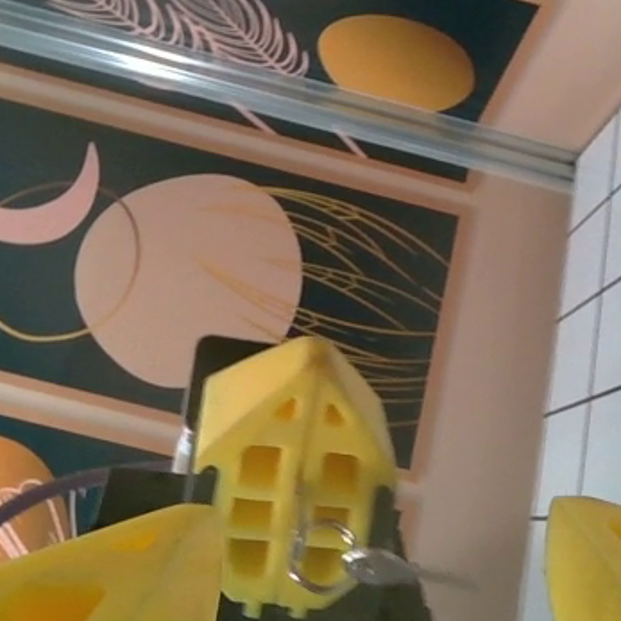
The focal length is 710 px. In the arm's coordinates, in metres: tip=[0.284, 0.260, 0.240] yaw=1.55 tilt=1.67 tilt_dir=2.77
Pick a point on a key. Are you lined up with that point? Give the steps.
Key: at (394, 566)
Going straight down, the gripper lands: right of the picture
Error right in the picture ≈ -0.043 m
Error up in the picture ≈ 0.077 m
Picture right, in the arm's axes = (cos(yaw), sin(yaw)) = (cos(1.55), sin(1.55)) = (0.021, 1.000)
Picture up, in the arm's axes = (-sin(yaw), cos(yaw)) = (-1.000, 0.021)
Move = error right · picture right + error up · picture up = -0.043 · (0.021, 1.000) + 0.077 · (-1.000, 0.021) = (-0.078, -0.041) m
Goal = tip + move = (0.284, 0.260) + (-0.078, -0.041) = (0.206, 0.219) m
Length of the move = √((-0.078)² + (-0.041)²) = 0.088 m
Lined up (within 0.02 m)? 0.088 ≥ 0.02, so no
